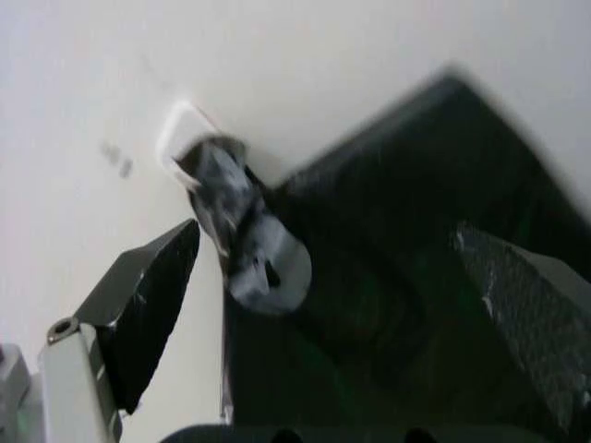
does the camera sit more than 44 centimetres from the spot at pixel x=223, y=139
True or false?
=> False
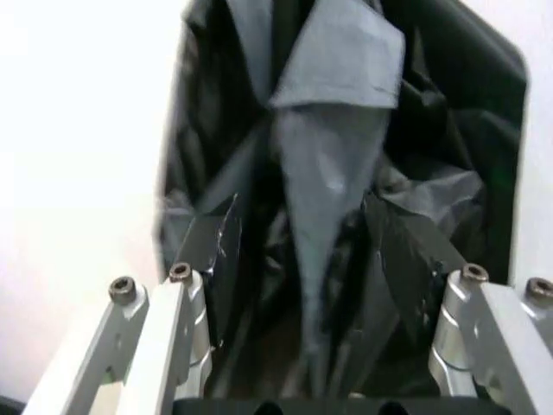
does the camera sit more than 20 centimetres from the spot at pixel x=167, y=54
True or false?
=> True
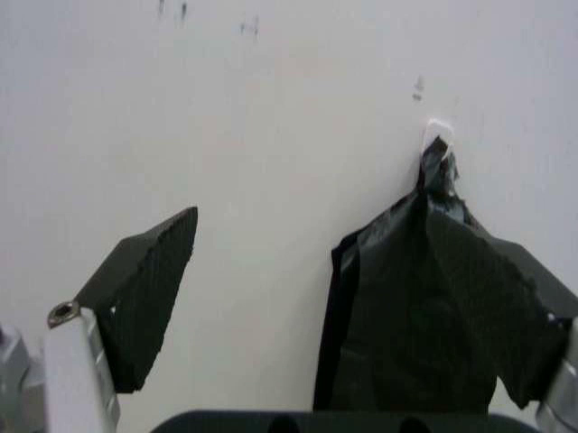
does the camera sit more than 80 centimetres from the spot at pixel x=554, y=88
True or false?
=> False
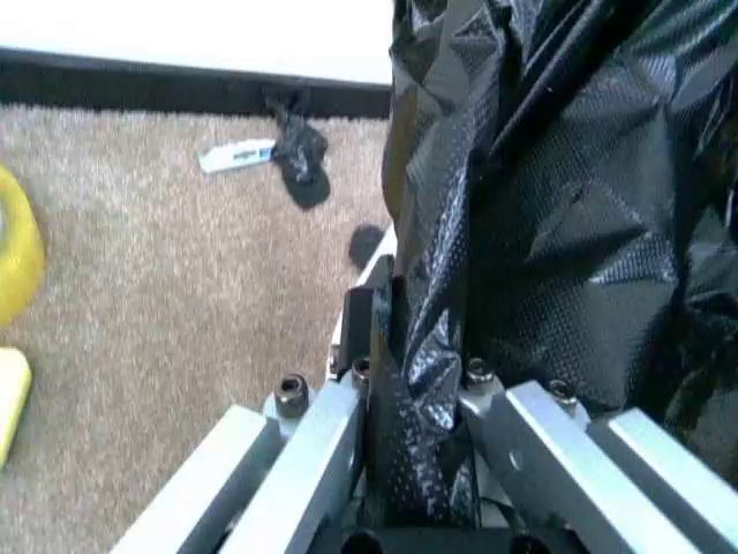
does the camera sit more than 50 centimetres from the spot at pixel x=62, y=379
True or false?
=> False
